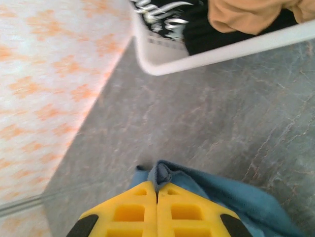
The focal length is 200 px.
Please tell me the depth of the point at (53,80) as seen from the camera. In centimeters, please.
42.4 centimeters
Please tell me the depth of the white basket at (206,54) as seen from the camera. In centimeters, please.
20.6 centimeters
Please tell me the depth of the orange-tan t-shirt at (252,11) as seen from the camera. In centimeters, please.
19.6 centimeters
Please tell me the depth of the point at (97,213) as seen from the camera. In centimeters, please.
6.4 centimeters
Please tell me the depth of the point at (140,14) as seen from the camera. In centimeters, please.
25.5 centimeters
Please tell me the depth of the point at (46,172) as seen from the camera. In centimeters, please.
69.2 centimeters
